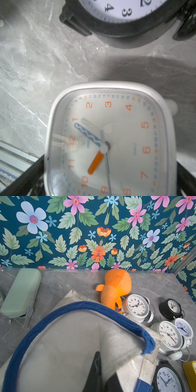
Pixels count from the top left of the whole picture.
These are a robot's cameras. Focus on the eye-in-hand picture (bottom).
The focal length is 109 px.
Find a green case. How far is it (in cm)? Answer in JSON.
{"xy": [20, 292], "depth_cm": 35.1}
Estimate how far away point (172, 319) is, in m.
0.486
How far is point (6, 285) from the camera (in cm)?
39.7
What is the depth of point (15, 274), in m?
0.432
